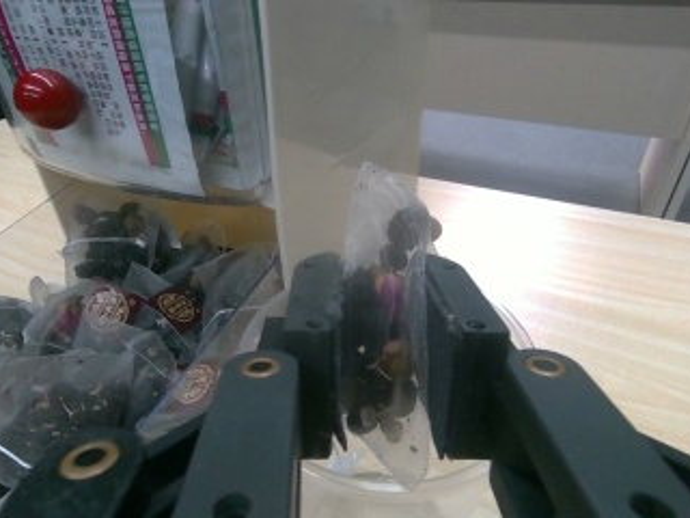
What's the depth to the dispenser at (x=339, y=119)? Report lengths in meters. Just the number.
0.17
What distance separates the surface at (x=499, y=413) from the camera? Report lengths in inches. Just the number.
3
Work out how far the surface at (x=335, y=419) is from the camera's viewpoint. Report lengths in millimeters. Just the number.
81
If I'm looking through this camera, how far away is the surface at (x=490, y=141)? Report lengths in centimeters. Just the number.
198
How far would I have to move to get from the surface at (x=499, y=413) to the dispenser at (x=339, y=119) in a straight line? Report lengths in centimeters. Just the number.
12
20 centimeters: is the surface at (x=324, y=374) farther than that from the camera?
no
